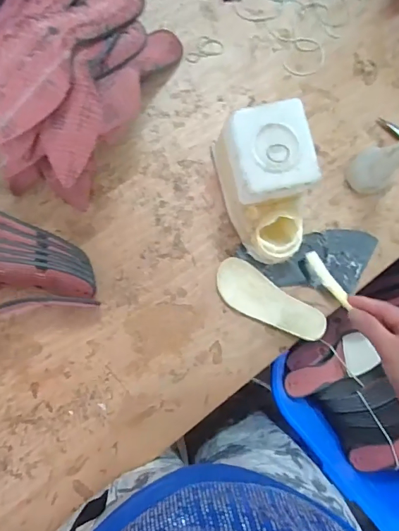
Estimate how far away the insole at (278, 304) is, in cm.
61.2
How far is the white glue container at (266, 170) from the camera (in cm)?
57.0
